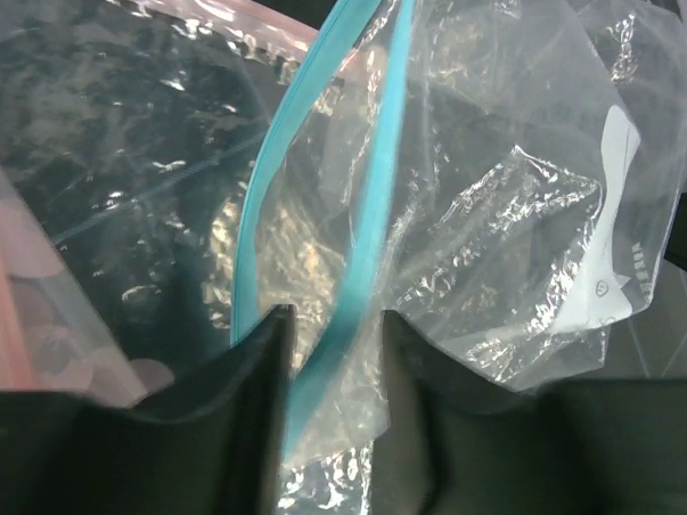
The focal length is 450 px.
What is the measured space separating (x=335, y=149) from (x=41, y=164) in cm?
11.7

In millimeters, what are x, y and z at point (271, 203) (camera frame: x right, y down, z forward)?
(-31, -24, 195)

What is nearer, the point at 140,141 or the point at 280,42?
the point at 140,141

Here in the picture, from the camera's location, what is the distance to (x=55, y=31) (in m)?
0.154

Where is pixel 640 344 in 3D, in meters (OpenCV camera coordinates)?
(0.248, 0.073, 0.368)

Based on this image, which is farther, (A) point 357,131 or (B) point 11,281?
(A) point 357,131

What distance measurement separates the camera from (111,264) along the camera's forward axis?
161 millimetres

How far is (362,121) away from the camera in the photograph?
0.712ft

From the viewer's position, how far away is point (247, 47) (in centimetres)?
19.2

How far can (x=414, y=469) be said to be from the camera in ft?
0.276

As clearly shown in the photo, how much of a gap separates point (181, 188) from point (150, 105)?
33 mm

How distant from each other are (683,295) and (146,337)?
0.462 metres

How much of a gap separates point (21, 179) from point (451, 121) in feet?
0.674

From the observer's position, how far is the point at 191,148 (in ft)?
0.585

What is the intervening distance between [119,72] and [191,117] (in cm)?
2.9

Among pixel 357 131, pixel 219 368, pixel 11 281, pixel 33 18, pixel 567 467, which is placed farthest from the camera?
pixel 357 131

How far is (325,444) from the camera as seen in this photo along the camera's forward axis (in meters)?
0.201

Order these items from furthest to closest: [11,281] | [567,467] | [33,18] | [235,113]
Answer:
[235,113], [33,18], [11,281], [567,467]

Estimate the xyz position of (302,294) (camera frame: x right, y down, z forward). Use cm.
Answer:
(-1.8, 1.6, 20.0)

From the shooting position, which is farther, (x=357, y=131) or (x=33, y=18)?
(x=357, y=131)

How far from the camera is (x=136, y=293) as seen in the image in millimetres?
165

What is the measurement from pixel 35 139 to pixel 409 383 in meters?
0.147

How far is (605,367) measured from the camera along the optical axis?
33.8 centimetres
